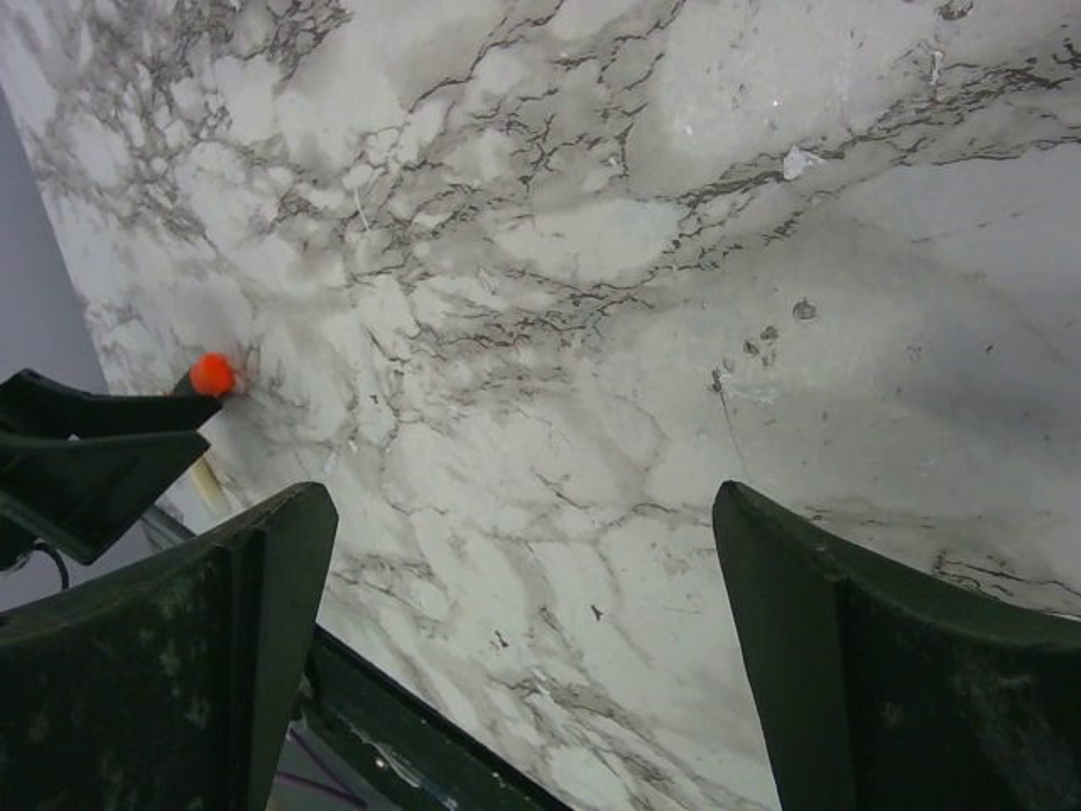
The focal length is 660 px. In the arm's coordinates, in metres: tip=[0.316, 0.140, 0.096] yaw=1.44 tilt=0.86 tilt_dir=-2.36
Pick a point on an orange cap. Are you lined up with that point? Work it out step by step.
Orange cap: pixel (211, 379)
Going straight down, the gripper lands at: (707, 395)
Error right in the image ~ -0.362 m
Error up in the image ~ -0.070 m (as if seen from straight overhead; perspective puts the point's pixel above the landing spot)
Image right, in the arm's axes = (cos(yaw), sin(yaw)) = (cos(1.44), sin(1.44)) = (0.130, 0.991)
Image up, in the arm's axes = (-sin(yaw), cos(yaw)) = (-0.991, 0.130)
Move = error right * image right + error up * image up = -0.362 * (0.130, 0.991) + (-0.070) * (-0.991, 0.130) = (0.022, -0.368) m
New position = tip + move = (0.316, 0.140) + (0.022, -0.368) = (0.338, -0.228) m
Distance to move = sqrt(0.022**2 + (-0.368)**2) = 0.369 m
Lined up (within 0.02 m)? 0.369 >= 0.02, so no
